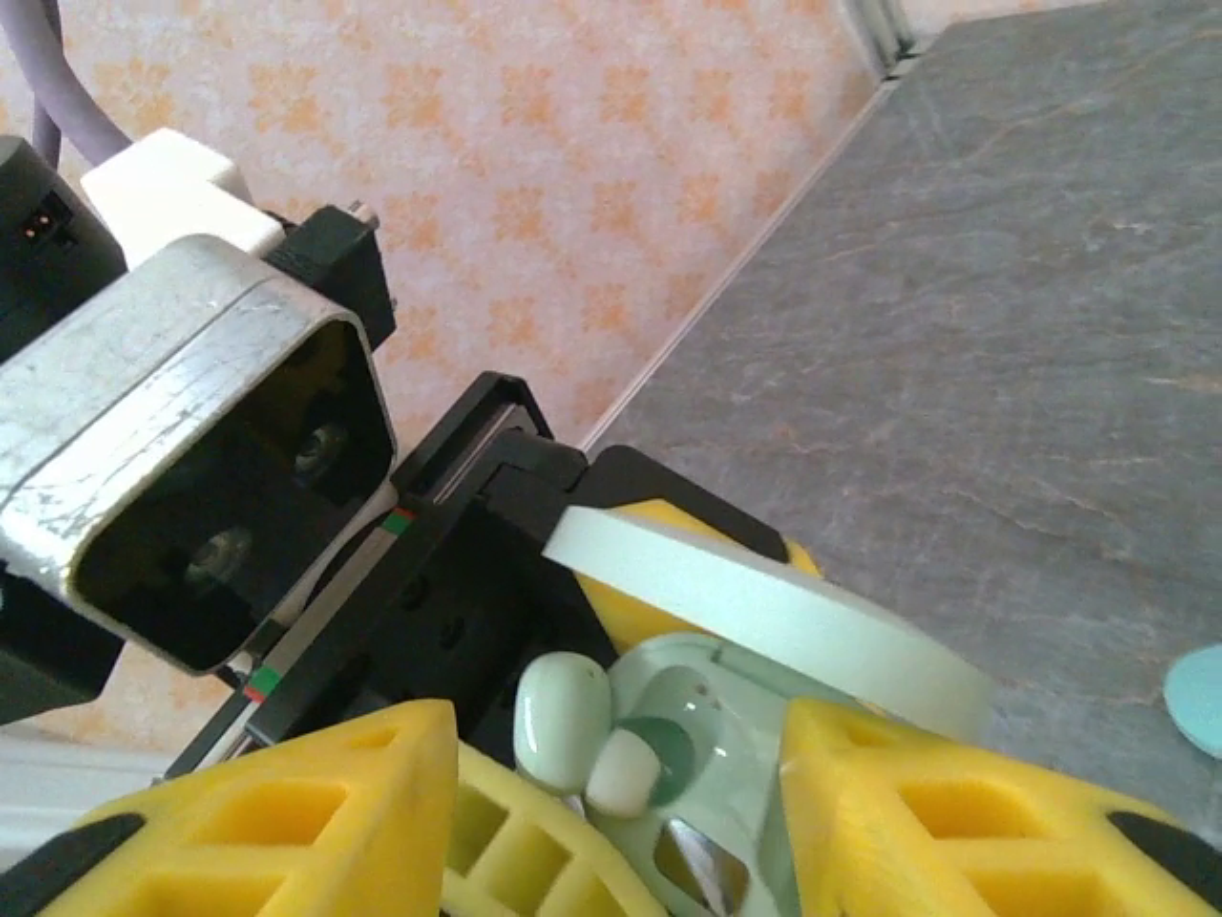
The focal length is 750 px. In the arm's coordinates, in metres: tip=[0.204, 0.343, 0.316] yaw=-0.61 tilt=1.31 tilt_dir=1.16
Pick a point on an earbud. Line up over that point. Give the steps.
Earbud: at (564, 717)
Where the gripper would land: (715, 789)
Offset right in the image ≈ -0.016 m
Offset up in the image ≈ 0.009 m
Image right, in the arm's axes = (cos(yaw), sin(yaw)) = (cos(-0.61), sin(-0.61)) = (0.820, -0.573)
Image up, in the arm's axes = (-sin(yaw), cos(yaw)) = (0.573, 0.820)
Move = offset right × image right + offset up × image up = -0.016 × (0.820, -0.573) + 0.009 × (0.573, 0.820) = (-0.008, 0.017) m
Target = tip + move = (0.204, 0.343) + (-0.008, 0.017) = (0.196, 0.360) m
Distance to move = √((-0.008)² + 0.017²) = 0.019 m
Lined up to begin with (within 0.02 m)? 0.019 < 0.02, so yes
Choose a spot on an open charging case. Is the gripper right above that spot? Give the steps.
Open charging case: at (736, 698)
Where the gripper would land: (715, 789)
Offset right in the image ≈ 0.008 m
Offset up in the image ≈ 0.010 m
Image right, in the arm's axes = (cos(yaw), sin(yaw)) = (cos(-0.61), sin(-0.61)) = (0.820, -0.573)
Image up, in the arm's axes = (-sin(yaw), cos(yaw)) = (0.573, 0.820)
Move = offset right × image right + offset up × image up = 0.008 × (0.820, -0.573) + 0.010 × (0.573, 0.820) = (0.012, 0.004) m
Target = tip + move = (0.204, 0.343) + (0.012, 0.004) = (0.216, 0.347) m
Distance to move = √(0.012² + 0.004²) = 0.013 m
Lined up (within 0.02 m)? 0.013 < 0.02, so yes
